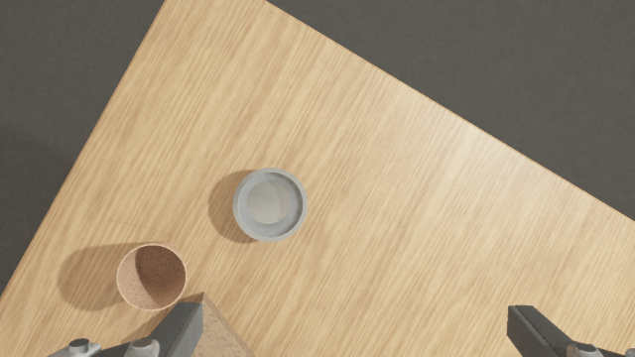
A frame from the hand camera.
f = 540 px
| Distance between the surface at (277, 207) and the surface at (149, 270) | 4.6 inches |
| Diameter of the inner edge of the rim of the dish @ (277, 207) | 2.1 inches |
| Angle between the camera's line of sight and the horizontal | 80 degrees |
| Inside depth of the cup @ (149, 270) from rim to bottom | 2.2 inches |
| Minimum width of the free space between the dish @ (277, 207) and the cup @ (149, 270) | 1.9 inches |
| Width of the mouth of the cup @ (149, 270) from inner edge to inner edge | 1.9 inches |
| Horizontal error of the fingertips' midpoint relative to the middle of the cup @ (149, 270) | 3.9 inches |
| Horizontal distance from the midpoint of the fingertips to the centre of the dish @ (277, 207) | 0.2 inches |
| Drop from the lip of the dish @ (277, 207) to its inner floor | 0.8 inches |
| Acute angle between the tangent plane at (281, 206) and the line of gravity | 90 degrees |
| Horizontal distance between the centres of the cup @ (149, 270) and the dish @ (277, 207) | 4.0 inches |
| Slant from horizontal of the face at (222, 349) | 0 degrees |
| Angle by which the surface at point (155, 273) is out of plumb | 89 degrees |
